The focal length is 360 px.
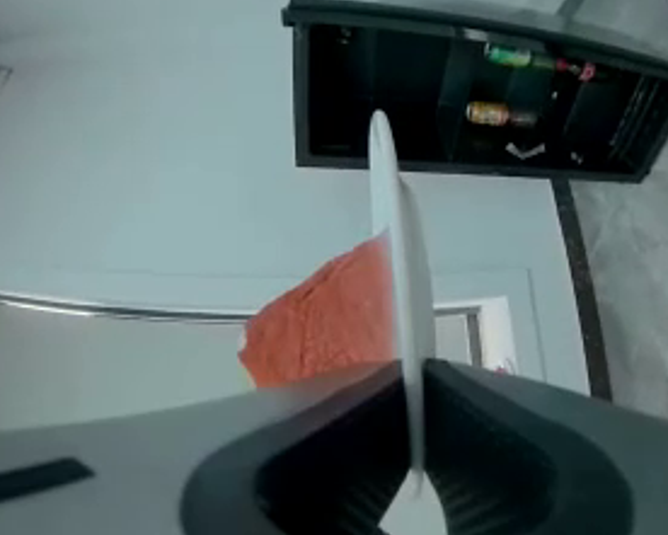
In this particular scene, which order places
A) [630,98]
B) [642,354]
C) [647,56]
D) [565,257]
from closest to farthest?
[647,56], [630,98], [642,354], [565,257]

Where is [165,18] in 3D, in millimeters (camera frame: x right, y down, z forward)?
(-725, -935, 1241)

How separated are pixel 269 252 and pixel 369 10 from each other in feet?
2.823

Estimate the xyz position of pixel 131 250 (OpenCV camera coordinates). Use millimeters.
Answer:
(-718, -39, 1294)

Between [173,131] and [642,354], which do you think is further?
[173,131]

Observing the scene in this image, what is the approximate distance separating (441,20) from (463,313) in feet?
3.512

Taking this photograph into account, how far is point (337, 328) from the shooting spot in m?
0.136

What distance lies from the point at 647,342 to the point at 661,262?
0.275 metres

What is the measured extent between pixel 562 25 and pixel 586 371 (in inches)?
44.73

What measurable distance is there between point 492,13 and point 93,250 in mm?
1469

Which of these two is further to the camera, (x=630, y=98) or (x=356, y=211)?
(x=356, y=211)

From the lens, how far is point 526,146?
84.1 cm

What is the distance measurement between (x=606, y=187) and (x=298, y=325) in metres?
1.317

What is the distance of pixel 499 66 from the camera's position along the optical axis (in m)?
0.794

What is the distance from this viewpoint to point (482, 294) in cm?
117.9

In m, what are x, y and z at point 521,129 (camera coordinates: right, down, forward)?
(0.525, -0.385, 0.890)

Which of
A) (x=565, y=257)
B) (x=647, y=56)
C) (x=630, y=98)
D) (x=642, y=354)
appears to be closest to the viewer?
(x=647, y=56)

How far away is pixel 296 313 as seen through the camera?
0.140 m

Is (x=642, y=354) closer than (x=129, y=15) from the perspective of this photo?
Yes

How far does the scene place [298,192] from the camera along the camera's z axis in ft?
4.214

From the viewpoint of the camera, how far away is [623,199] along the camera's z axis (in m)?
0.939

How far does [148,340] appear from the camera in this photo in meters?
1.357

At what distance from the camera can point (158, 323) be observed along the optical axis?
1367 millimetres
